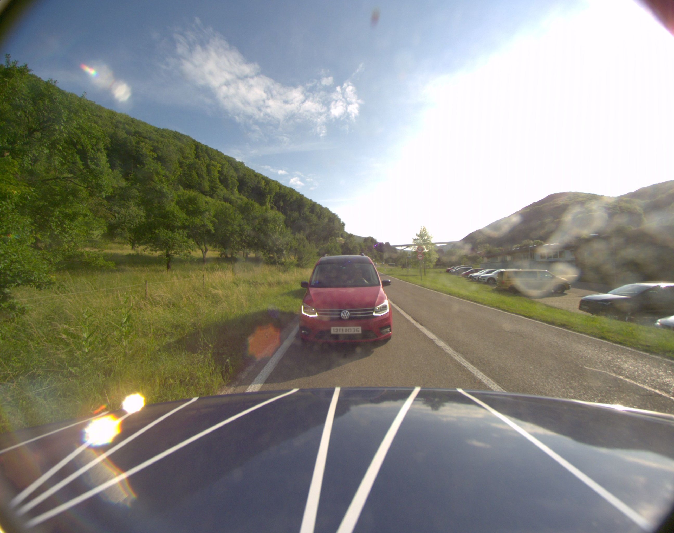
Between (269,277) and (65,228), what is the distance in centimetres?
1101

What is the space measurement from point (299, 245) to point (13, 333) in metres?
32.7

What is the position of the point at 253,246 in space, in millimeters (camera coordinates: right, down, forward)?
(-10181, -2752, 28295)

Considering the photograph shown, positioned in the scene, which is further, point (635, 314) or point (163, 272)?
point (163, 272)

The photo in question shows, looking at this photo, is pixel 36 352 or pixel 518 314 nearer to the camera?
pixel 36 352

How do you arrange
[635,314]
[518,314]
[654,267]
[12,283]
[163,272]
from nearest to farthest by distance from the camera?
[12,283], [518,314], [635,314], [163,272], [654,267]

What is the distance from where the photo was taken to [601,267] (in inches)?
1001

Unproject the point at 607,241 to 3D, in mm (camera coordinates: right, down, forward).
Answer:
(30387, -3139, 26726)

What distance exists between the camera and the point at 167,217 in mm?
18462

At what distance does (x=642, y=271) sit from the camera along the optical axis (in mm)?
20626

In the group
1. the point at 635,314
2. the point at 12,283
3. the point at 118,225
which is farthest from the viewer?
the point at 118,225

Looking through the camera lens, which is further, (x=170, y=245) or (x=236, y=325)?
(x=170, y=245)

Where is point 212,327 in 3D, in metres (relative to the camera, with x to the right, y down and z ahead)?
(-3.06, 1.42, 5.75)

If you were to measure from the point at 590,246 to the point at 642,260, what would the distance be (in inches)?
402

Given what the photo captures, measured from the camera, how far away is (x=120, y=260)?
21.6 metres

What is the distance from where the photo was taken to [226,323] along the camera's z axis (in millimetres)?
6038

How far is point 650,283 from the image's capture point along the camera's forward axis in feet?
67.3

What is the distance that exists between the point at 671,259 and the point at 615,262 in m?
3.69

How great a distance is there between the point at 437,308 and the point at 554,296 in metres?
15.9

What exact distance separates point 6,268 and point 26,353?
1.81 metres

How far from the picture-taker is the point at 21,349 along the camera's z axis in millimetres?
4775

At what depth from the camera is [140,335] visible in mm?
5579

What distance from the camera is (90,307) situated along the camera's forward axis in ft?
22.3
